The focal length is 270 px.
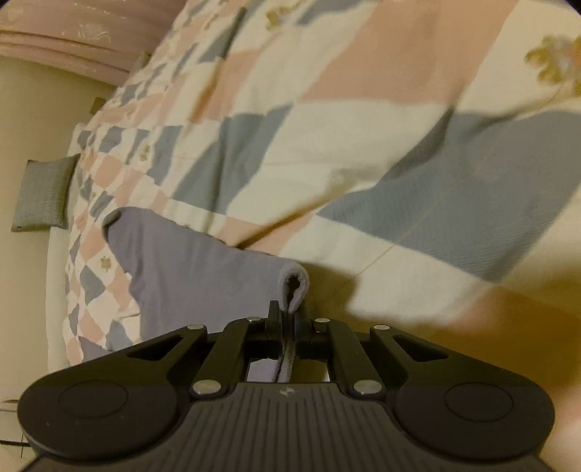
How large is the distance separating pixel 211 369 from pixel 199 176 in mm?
322

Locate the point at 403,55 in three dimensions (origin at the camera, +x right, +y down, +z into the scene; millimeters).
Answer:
(93, -155, 166)

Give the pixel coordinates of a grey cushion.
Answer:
(44,192)

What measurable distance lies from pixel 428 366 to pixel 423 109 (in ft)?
0.567

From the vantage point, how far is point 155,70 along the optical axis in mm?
685

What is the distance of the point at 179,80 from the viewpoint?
0.471 metres

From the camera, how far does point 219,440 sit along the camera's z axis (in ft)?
0.132

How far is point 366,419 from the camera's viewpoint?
4.6 centimetres

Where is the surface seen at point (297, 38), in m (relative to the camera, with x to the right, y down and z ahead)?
(0.010, -0.244, 0.250)

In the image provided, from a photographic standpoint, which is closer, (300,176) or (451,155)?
(451,155)

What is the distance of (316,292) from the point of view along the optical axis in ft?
0.639

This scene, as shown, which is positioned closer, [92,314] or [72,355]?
[92,314]

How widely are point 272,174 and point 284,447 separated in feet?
0.783

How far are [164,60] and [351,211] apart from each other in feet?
2.745

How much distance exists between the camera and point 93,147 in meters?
0.874

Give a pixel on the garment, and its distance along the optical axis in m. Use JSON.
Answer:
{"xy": [189, 276], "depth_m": 0.303}

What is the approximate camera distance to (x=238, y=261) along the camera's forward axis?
0.243 metres

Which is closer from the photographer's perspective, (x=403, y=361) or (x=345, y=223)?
(x=403, y=361)

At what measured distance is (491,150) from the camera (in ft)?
0.411
